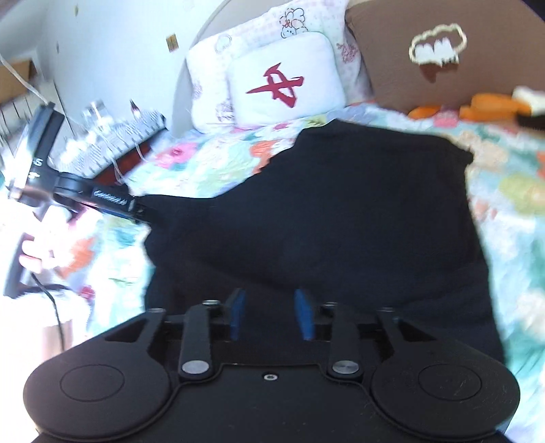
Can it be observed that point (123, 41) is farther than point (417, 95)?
Yes

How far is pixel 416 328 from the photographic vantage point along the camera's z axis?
0.233 ft

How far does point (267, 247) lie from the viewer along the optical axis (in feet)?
0.907

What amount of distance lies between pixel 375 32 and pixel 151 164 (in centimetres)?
73.2

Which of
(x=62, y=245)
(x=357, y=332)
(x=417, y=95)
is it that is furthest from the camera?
(x=62, y=245)

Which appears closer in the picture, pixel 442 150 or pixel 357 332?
pixel 357 332

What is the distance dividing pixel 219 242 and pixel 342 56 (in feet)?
1.945

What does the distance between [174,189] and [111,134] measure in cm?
92.1

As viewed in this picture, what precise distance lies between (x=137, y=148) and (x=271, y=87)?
93.9cm

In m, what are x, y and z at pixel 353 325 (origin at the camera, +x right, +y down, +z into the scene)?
(0.028, 0.030, 0.077)

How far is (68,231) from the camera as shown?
0.550m

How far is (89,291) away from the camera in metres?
0.312

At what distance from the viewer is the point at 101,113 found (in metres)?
1.172

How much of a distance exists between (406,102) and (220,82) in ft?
1.919

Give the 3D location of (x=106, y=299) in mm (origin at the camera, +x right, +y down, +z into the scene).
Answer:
(-213, 82, 274)

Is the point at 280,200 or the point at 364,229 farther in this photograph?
the point at 280,200

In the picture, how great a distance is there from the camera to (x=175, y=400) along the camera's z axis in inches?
1.75

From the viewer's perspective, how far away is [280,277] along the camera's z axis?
0.238 meters

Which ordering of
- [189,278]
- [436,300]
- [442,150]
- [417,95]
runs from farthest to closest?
[417,95] > [442,150] > [189,278] > [436,300]

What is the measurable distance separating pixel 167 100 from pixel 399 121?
116.9cm

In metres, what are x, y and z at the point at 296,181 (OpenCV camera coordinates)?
(0.039, -0.079, 0.363)

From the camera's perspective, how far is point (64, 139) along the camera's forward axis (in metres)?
1.789

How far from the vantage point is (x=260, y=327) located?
0.659 feet
